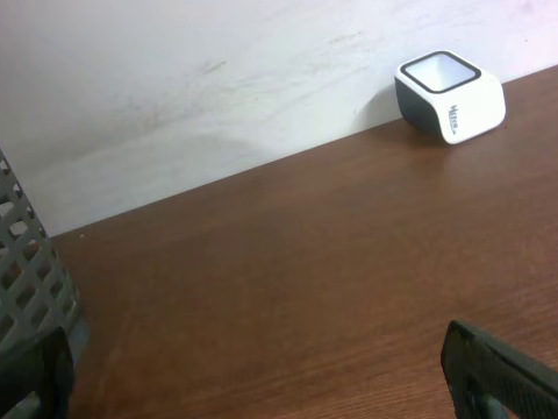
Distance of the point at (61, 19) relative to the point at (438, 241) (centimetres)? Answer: 57.2
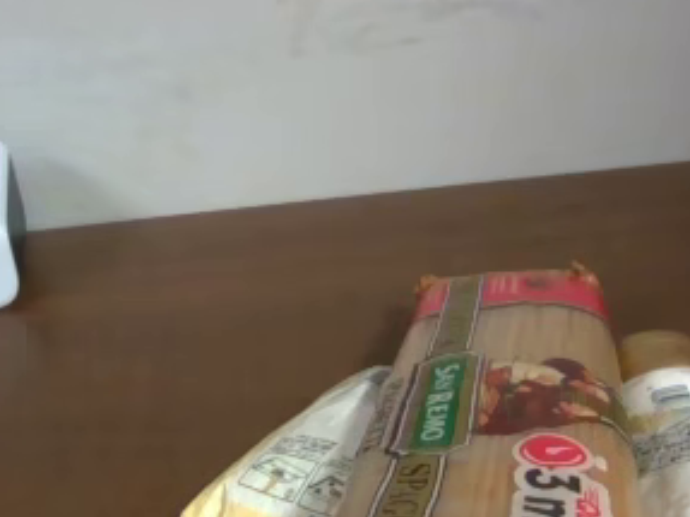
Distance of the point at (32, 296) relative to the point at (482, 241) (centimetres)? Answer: 31.2
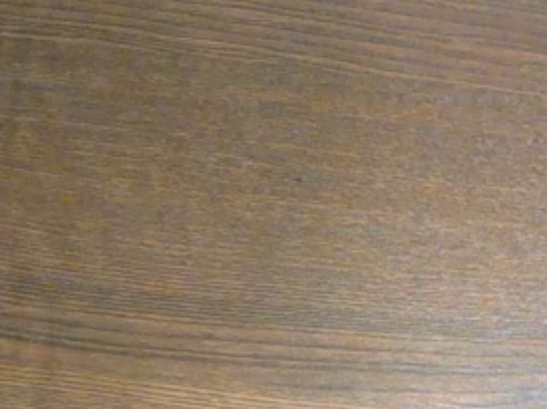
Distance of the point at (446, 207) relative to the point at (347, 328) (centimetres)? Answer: 8.5
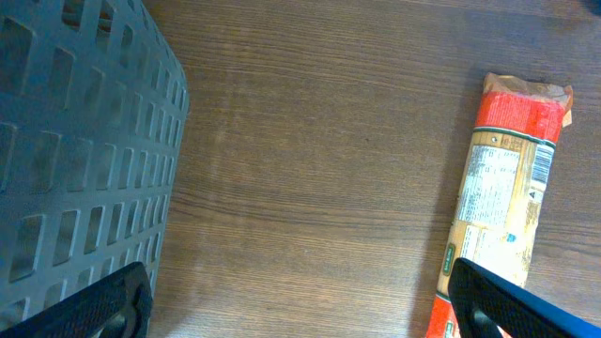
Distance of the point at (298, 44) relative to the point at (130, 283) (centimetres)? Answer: 32.3
